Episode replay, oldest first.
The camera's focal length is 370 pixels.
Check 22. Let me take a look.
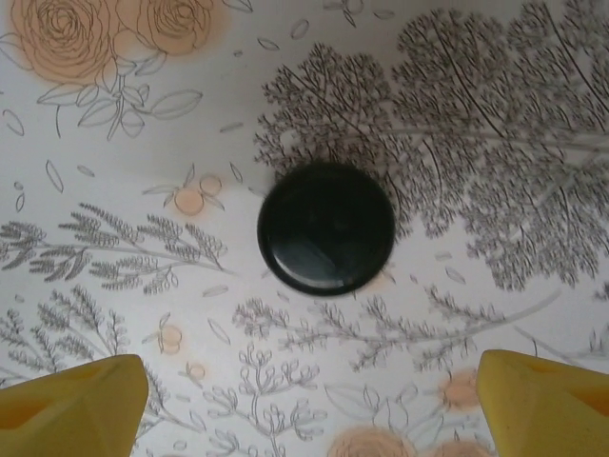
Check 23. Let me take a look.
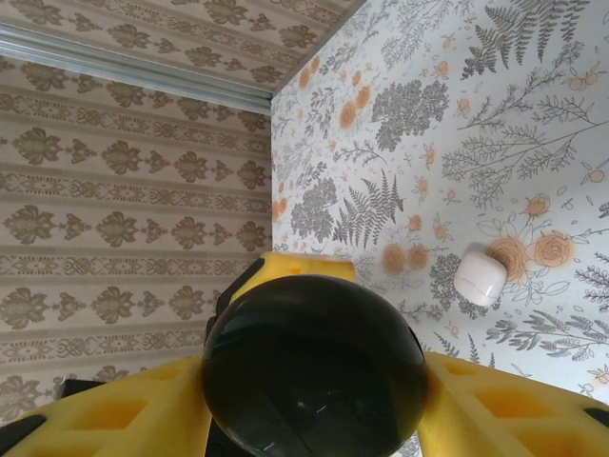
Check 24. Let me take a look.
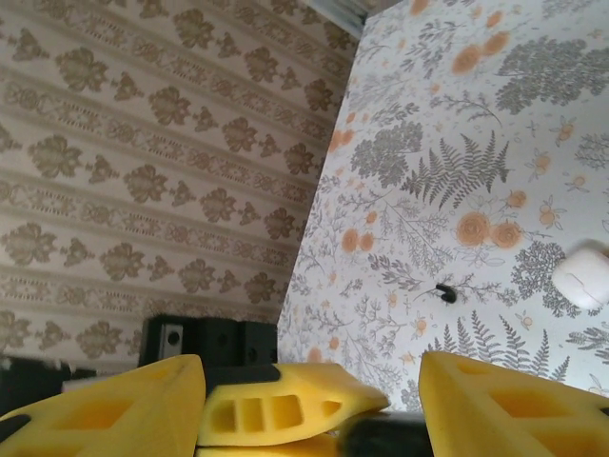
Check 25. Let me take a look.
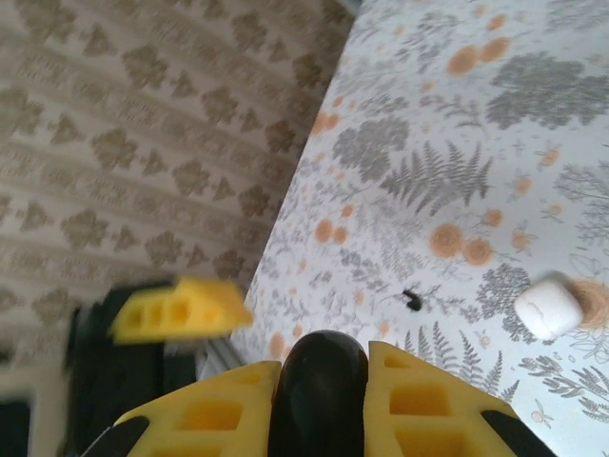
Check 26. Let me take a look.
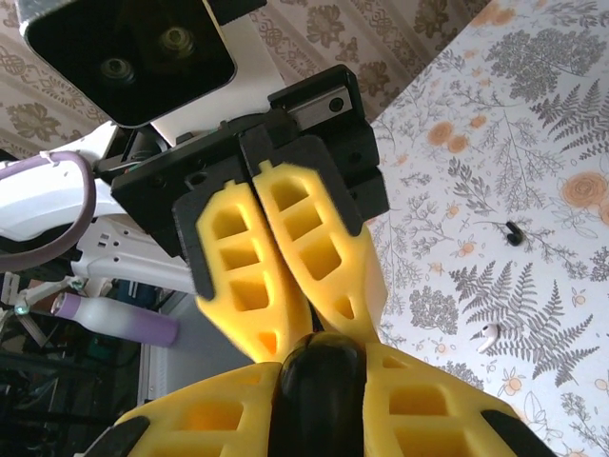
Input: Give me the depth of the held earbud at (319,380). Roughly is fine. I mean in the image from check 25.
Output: Somewhere near 3 in.
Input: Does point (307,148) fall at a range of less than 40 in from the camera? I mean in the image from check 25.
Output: Yes.
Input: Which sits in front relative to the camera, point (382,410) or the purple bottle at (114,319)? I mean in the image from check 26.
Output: Point (382,410) is closer to the camera.
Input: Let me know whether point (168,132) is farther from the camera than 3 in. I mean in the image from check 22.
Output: Yes.
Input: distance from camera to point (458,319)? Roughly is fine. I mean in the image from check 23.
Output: The depth is 15 in.
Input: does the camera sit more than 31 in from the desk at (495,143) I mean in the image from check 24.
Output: No.
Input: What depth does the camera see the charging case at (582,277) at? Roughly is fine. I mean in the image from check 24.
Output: Somewhere near 12 in.
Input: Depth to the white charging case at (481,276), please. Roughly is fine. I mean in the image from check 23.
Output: Somewhere near 13 in.
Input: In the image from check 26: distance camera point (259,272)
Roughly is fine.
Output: It's about 4 in away.
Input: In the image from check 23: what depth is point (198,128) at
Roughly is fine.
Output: Roughly 32 in.
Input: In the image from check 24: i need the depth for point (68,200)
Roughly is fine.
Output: 23 in from the camera.
